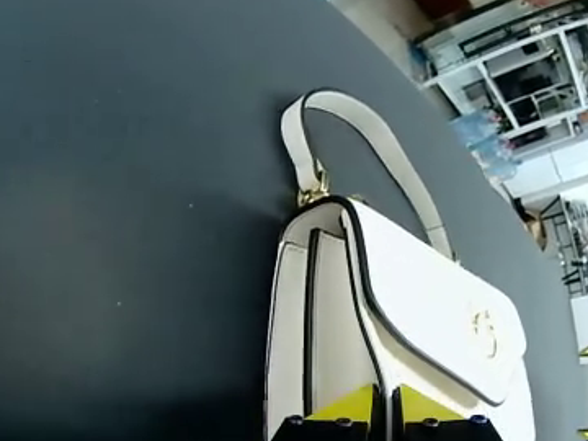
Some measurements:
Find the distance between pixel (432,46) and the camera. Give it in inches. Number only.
125.7
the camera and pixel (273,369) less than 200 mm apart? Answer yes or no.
yes
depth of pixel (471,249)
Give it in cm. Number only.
35.7
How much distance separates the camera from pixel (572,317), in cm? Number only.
102.9
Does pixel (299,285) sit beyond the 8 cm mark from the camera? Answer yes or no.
yes
